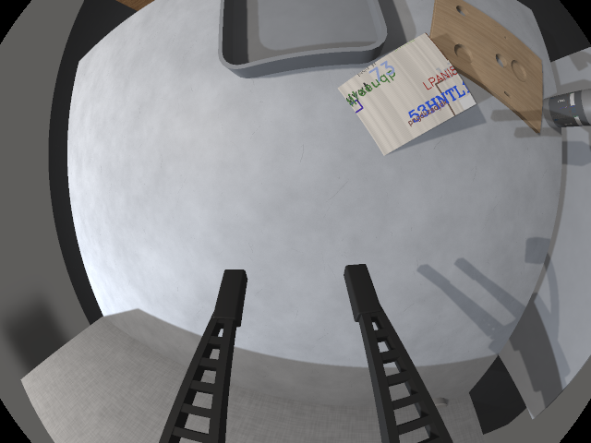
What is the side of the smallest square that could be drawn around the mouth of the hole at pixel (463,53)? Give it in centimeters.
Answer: 2.8
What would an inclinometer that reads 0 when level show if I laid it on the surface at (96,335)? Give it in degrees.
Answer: 90
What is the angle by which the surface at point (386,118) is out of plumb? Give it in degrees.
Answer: 72
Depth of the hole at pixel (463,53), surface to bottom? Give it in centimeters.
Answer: 0.6
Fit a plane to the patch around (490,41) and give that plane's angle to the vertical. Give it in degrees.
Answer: 90
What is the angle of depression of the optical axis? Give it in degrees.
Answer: 71
